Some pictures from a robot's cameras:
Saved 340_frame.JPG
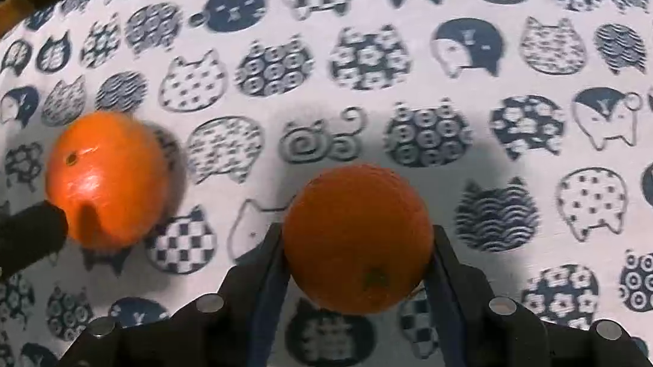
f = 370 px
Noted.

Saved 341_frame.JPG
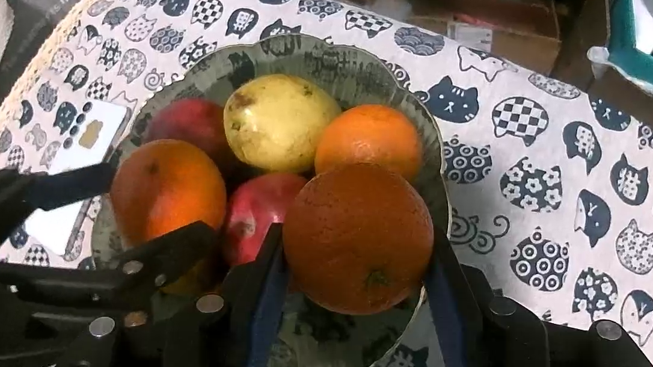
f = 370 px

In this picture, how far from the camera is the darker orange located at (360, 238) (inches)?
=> The range from the camera to the darker orange located at (360, 238) is 3.5 inches.
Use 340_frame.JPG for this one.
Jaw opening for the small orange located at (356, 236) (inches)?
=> From the image, the width of the small orange located at (356, 236) is estimated at 1.6 inches.
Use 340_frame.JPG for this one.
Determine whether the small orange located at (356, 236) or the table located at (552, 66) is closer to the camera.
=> Comparing the small orange located at (356, 236) and the table located at (552, 66), the smaller distance from the camera belongs to the small orange.
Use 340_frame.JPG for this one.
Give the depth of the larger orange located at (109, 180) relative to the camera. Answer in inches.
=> Looking through the camera, the larger orange located at (109, 180) is about 5.0 inches away.
